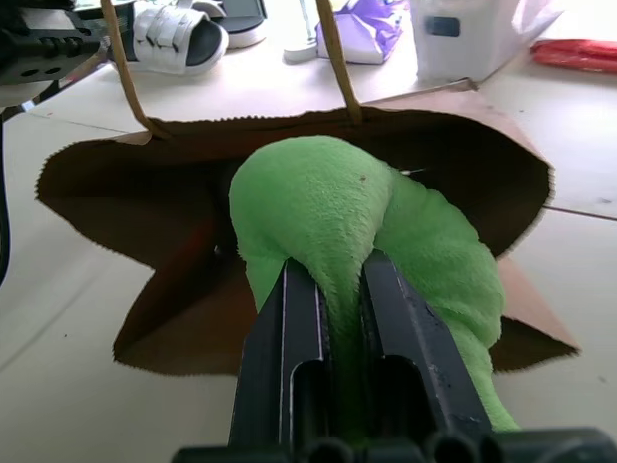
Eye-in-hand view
Q1. The spot at pixel <302, 245> is less than 5 inches from camera, true?
A1. yes

Q2. What's the camera's distance to the spot at pixel <464, 309>?
A2. 4.0 inches

Q3. I'd like the distance from the camera to the green plush toy located at <326, 210>.
A3. 3.3 inches

Q4. How far apart, point to point, are the green plush toy located at <326, 210> and the spot at pixel <76, 294>?
A4. 11.2 inches

Q5. Give an estimate of the distance between the spot at pixel <484, 22> and the spot at pixel <464, 309>.
A5. 14.2 inches

Q6. how far away is the spot at pixel <76, 294> from the camera in this shot
A6. 11.7 inches

Q7. What's the range from the camera to the spot at pixel <484, 22>?
A7. 14.3 inches

Q8. If I'm looking through this camera, how far away is the spot at pixel <50, 312>?
A8. 11.4 inches

